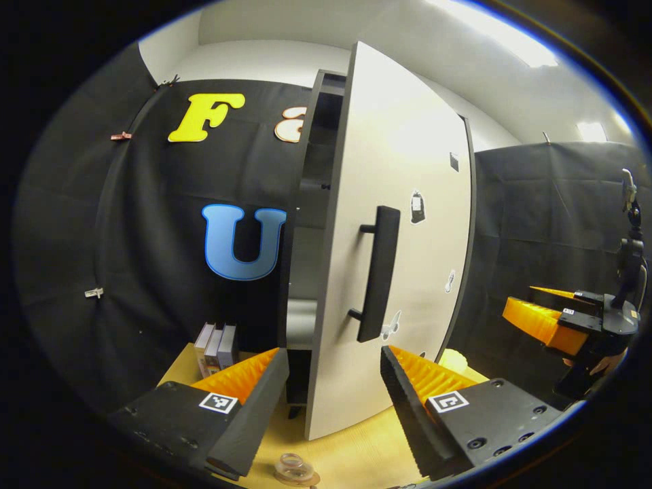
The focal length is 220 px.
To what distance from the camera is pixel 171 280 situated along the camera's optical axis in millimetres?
670

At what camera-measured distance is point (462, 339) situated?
1.09 m

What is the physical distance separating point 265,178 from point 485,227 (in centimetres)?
127.5

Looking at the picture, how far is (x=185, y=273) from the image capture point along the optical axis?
68.7 cm

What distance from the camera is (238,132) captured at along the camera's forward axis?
71.0 cm

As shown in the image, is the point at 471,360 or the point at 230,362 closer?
the point at 230,362

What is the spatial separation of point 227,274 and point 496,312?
1.44 metres

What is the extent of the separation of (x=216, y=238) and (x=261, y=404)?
0.75 meters

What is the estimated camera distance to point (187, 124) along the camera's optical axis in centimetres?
62.9

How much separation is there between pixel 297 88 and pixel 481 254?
1.46m

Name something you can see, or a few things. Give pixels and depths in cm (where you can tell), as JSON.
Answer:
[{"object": "tall cabinet", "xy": [315, 204], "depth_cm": 63.8}, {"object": "pale shelf", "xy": [301, 322], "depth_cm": 47.4}, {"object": "wooden tabletop", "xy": [368, 448]}, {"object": "round coaster", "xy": [300, 479]}, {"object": "long black handle", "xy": [378, 272]}]

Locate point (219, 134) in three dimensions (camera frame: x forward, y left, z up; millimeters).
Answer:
(684, 428, 498)

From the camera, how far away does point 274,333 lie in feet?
2.64

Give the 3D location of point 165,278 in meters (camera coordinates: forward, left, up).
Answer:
(0.661, 0.620, -0.144)

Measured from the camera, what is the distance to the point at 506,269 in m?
0.94

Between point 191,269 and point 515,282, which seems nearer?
point 191,269

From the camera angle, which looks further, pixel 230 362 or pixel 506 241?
pixel 506 241

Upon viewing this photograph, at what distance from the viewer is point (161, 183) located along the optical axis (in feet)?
2.06
